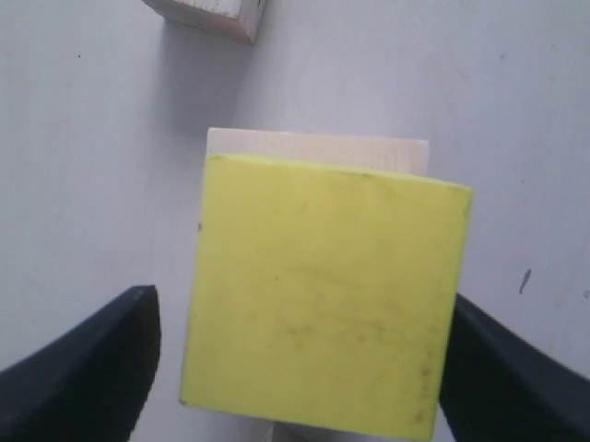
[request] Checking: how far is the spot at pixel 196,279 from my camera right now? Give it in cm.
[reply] 10.4
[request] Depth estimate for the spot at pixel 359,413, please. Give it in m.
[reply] 0.104
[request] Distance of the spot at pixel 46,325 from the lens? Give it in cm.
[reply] 25.6
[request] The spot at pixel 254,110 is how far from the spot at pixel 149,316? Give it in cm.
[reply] 14.8
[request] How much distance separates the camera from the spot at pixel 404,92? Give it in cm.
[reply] 23.2
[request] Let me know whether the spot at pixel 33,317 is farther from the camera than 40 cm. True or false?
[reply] false
